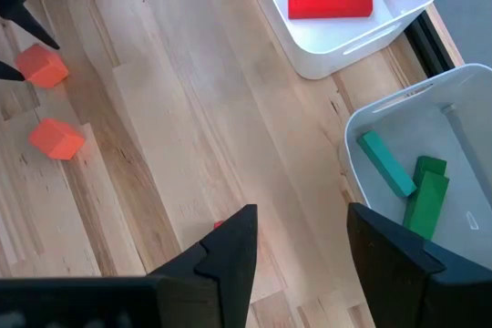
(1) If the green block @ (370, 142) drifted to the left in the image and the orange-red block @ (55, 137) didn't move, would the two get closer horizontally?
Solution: yes
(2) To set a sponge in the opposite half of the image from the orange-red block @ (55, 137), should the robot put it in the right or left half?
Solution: right
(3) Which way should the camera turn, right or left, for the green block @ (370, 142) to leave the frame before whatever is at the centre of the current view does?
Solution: left
